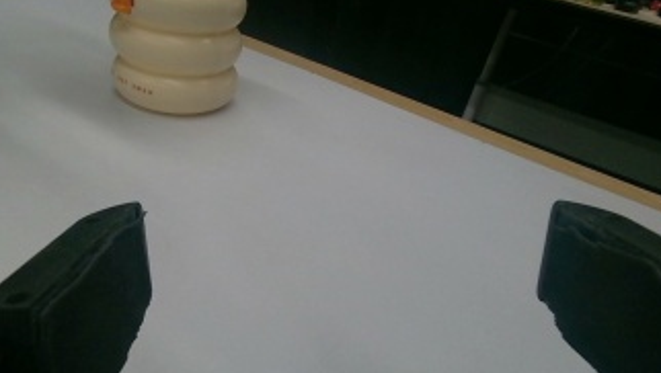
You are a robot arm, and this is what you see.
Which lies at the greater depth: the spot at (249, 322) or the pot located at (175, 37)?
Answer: the pot located at (175, 37)
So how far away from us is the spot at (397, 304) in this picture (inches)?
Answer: 9.1 in
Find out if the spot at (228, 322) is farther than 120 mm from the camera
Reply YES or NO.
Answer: YES
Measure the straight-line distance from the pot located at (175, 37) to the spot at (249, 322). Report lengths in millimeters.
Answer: 220 mm
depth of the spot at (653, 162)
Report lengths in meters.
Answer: 1.536 m
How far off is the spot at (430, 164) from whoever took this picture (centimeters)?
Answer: 37.4 cm
